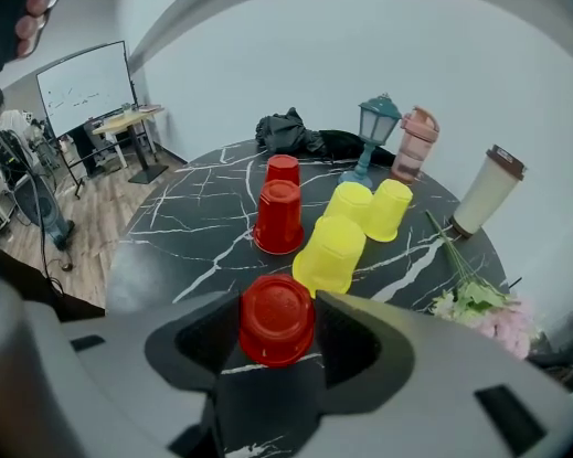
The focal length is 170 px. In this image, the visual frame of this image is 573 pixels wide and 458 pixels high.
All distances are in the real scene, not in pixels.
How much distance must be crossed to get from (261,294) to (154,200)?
310mm

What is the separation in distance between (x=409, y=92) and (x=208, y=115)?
122.0 cm

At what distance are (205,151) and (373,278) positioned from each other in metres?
1.55

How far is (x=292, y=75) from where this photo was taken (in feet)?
1.71

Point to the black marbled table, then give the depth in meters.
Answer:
(202, 229), 0.239 meters

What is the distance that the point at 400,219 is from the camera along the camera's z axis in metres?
0.23

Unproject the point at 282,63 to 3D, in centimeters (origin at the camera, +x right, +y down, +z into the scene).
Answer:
(-0.9, -69.2, 50.4)

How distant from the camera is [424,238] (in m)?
0.26

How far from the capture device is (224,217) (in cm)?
25.7

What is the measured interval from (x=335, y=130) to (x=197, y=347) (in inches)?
21.07

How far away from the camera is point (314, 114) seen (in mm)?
587

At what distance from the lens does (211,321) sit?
78 mm

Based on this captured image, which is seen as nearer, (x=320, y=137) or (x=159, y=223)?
(x=159, y=223)

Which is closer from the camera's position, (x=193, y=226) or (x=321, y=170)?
(x=193, y=226)

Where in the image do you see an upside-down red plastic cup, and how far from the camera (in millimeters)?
[275,328], 88 millimeters

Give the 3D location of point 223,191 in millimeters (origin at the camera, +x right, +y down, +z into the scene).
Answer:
(-122, -72, 303)

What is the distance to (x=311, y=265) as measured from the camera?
0.538ft

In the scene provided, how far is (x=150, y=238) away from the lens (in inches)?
8.47

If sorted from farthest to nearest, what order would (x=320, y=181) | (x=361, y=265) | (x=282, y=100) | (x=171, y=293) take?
(x=282, y=100) > (x=320, y=181) > (x=361, y=265) > (x=171, y=293)
